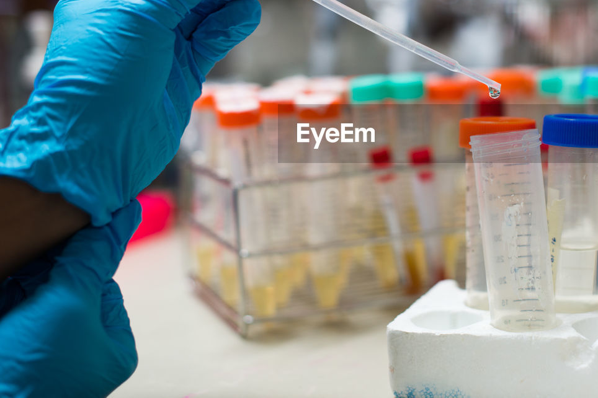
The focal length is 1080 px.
From this photo, how wide is the test tube at [246, 203]?
1.6 cm
Give me the longest visible dimension of the test tube at [246, 203].
11.9 cm
In the actual world, the blue screw cap at [581, 131] is how far from the test tube rack at [293, 256]?
19.3 cm
